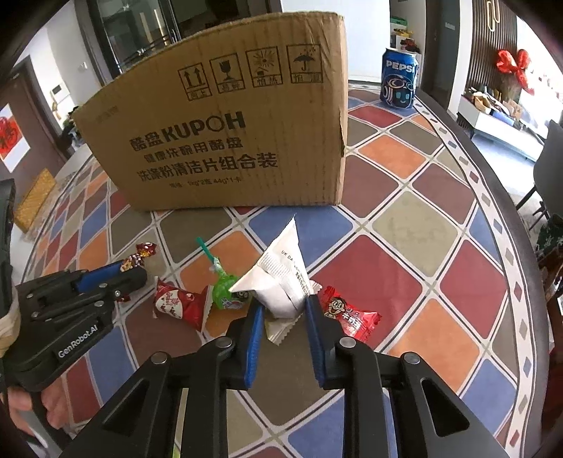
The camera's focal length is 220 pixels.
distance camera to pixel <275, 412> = 10.6 centimeters
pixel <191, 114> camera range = 11.2 centimeters
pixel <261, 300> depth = 10.3 centimeters
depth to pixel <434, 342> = 11.2 centimeters
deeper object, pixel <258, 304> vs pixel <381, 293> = pixel <381, 293>
